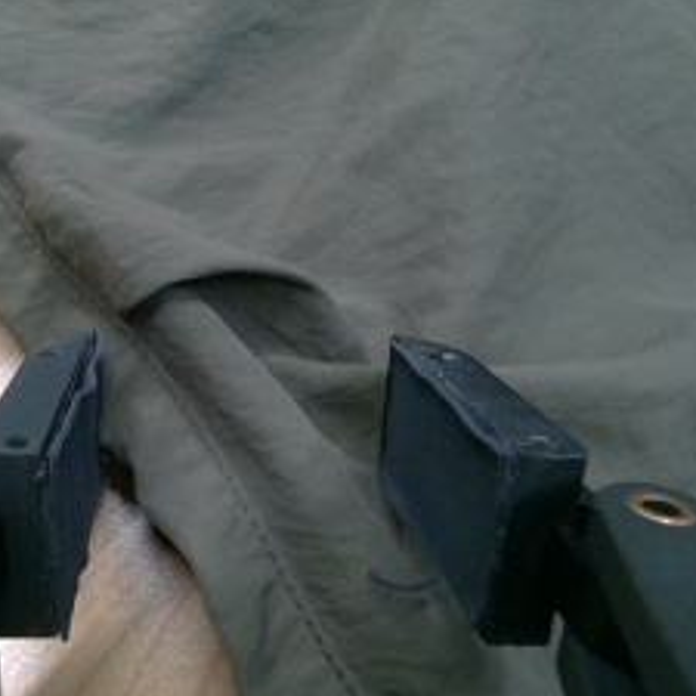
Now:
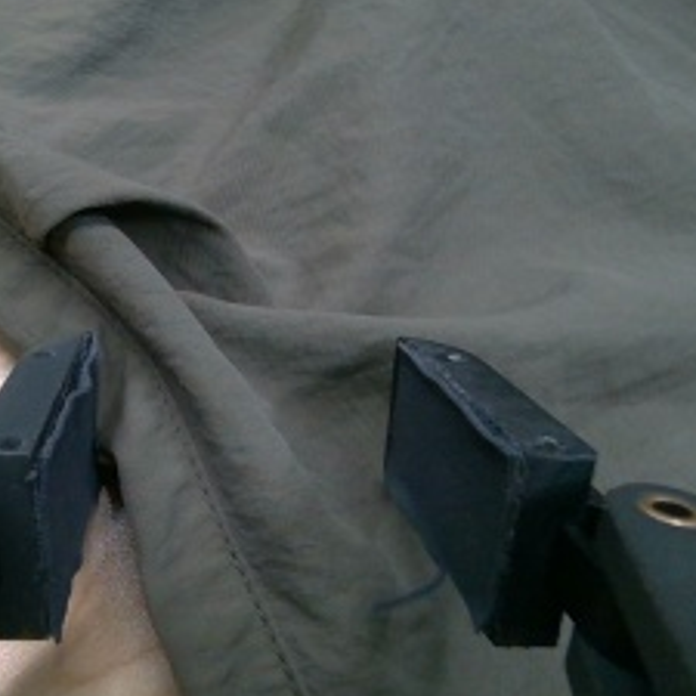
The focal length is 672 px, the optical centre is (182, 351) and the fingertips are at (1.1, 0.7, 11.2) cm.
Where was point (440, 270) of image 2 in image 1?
[540, 313]
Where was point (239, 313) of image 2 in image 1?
[335, 377]
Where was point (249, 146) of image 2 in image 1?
[334, 187]
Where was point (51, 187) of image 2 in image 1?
[143, 256]
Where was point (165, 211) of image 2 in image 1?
[258, 276]
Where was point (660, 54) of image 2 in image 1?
out of view
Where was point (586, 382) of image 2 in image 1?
out of view
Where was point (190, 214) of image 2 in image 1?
[283, 277]
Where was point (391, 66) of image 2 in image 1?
[482, 100]
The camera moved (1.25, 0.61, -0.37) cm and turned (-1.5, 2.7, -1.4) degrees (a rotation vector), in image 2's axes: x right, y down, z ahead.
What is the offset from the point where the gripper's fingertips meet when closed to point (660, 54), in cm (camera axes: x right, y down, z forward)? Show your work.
Match in image 1: out of view, so can't triangulate
Depth by eye ≈ 16.5 cm
Right of the camera ≈ 11.9 cm
Down from the camera ≈ -7.4 cm
Offset = (right, down, depth) - fingertips = (11.9, -7.4, 16.5) - (1.1, 0.7, 11.2) = (10.8, -8.1, 5.3) cm
Would closing now pinch that exact spot? no
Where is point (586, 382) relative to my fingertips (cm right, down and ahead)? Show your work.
Match in image 1: out of view, so can't triangulate
Depth by eye ≈ 11.0 cm
Right of the camera = (x - centre x) * depth / focal length = (586 - 182) * 11.0 / 672 = 6.6 cm
Down from the camera = (y - centre y) * depth / focal length = (382 - 351) * 11.0 / 672 = 0.5 cm
Offset = (right, down, depth) - fingertips = (6.6, 0.5, 11.0) - (1.1, 0.7, 11.2) = (5.5, -0.2, -0.2) cm
Would closing now pinch that exact spot? no
